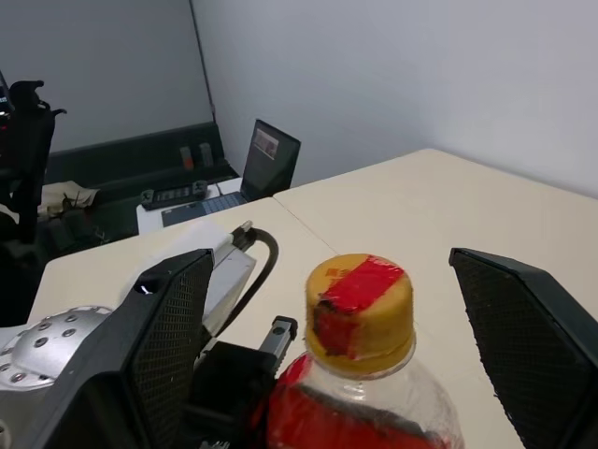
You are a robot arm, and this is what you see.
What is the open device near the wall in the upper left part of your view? A laptop
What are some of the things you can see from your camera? A bottle, a laptop, tables, black gripper fingers
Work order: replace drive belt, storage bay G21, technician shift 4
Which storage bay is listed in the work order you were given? Bay G21
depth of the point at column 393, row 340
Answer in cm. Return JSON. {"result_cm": 8.7}
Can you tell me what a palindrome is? A palindrome is a word or phrase that reads the same forwards and backwards.
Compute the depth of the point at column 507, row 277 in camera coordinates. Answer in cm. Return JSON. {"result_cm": 7.7}
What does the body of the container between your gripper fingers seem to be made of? It seems to be made of clear plastic.
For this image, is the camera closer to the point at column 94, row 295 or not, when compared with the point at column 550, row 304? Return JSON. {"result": false}
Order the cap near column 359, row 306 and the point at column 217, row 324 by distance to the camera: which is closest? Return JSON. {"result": "cap near column 359, row 306"}
